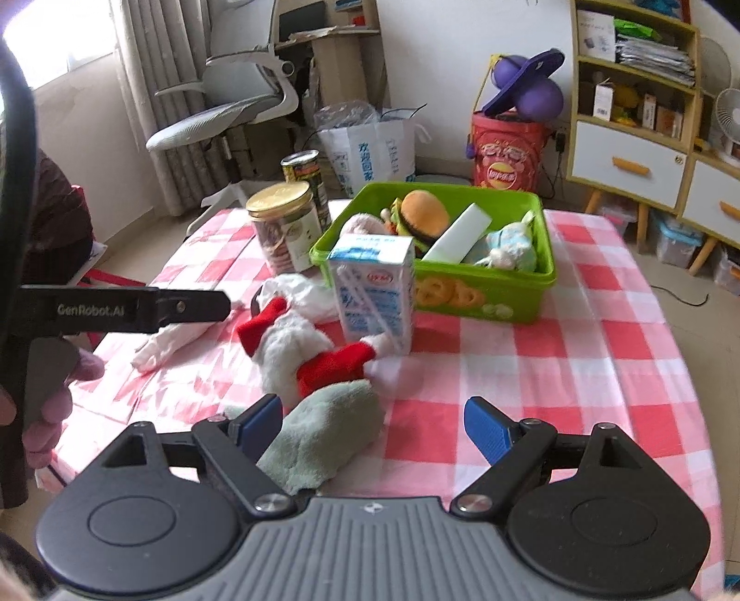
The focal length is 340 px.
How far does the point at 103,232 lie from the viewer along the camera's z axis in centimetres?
130.5

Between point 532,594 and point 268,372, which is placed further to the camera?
point 268,372

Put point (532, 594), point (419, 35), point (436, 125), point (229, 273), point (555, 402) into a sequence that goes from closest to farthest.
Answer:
point (532, 594) → point (555, 402) → point (229, 273) → point (419, 35) → point (436, 125)

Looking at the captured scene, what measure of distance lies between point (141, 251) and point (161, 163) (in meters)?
0.430

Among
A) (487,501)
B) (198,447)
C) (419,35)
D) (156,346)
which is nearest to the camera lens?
(487,501)

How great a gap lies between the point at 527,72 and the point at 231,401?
1.070 meters

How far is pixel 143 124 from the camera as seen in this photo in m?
1.134

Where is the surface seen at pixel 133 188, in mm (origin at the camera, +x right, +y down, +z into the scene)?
(-1223, -678, 1355)

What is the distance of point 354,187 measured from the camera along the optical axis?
122.4 centimetres

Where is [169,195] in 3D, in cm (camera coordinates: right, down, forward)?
(-99.5, -61.5, 140.3)

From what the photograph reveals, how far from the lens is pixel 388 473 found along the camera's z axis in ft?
0.791

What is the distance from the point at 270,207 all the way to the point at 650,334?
1.514ft

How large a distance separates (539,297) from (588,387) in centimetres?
9.9

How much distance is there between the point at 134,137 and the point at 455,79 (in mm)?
1485

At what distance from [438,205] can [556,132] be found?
38.08 inches

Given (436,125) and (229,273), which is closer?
(229,273)

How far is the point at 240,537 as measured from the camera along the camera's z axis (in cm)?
4.6

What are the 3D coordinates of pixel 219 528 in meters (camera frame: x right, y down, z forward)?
(-0.026, 0.035, 0.046)

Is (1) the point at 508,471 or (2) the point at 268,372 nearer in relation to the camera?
(1) the point at 508,471

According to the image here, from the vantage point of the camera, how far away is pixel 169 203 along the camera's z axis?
1.426 m

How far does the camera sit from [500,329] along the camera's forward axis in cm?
33.3

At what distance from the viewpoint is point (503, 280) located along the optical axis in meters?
0.296

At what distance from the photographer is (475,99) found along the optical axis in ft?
3.593
